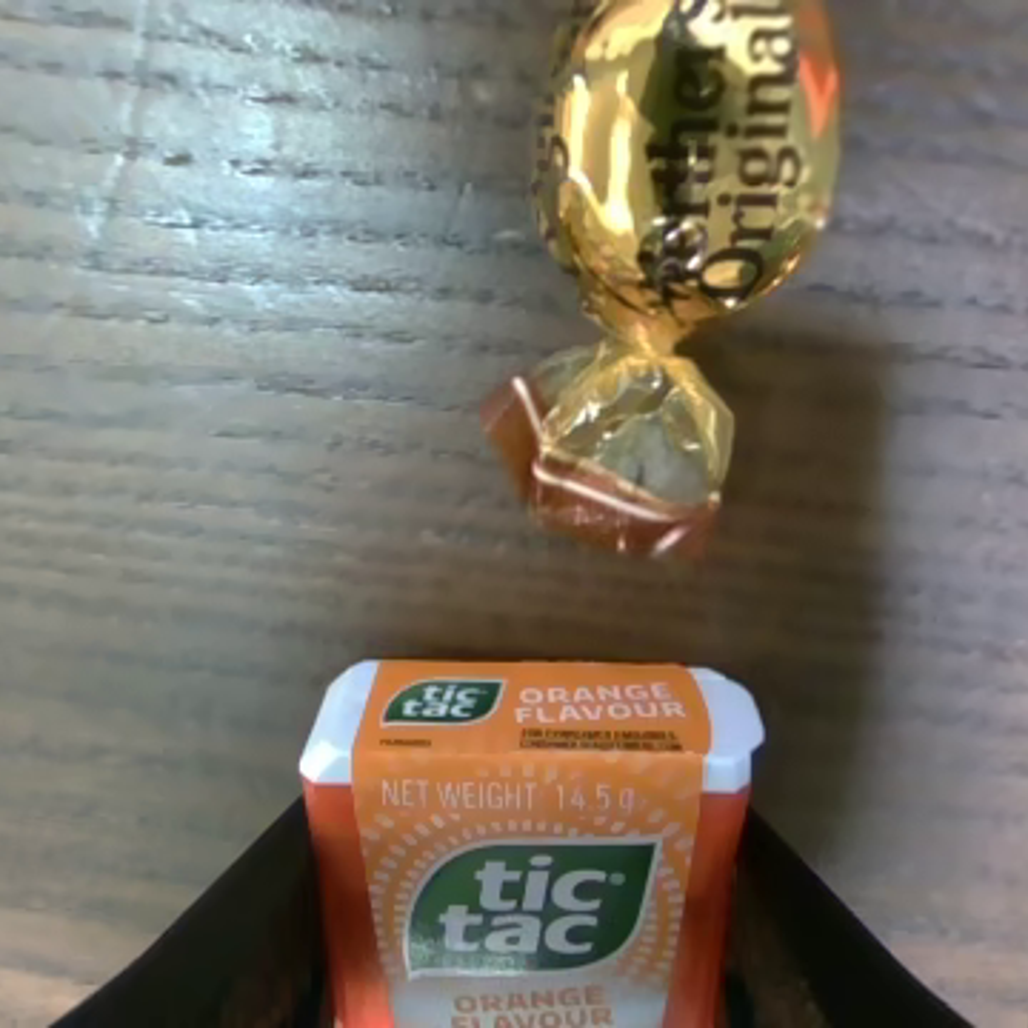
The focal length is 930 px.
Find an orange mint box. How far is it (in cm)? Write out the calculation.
Position in the image: (521, 786)
Endpoints: (315, 845), (735, 845)
Span in the image = 735 - 315 = 420 px
Real span ~ 3.3 cm
Depth = focal length * real span / span in the image = 930 * 3.3 / 420 = 7.3 cm
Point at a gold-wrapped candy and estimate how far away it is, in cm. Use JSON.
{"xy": [686, 127], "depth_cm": 5.8}
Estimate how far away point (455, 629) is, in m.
0.086
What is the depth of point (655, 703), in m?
0.077
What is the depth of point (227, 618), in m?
0.087
